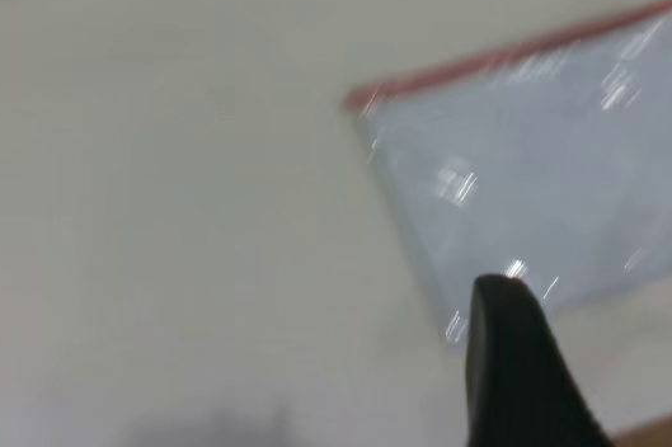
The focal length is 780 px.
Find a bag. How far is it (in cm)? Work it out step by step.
Position in the image: (544, 169)
Endpoints: (516, 44), (595, 296)
Span in pixels = sqrt((595 - 516)**2 + (296 - 44)**2) = 264 px
Physical span ~ 19.5 cm
Depth = focal length * physical span / span in pixels = 780 * 19.5 / 264 = 57.6 cm
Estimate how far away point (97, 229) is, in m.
0.526
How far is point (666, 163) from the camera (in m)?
0.578
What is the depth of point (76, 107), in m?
0.553
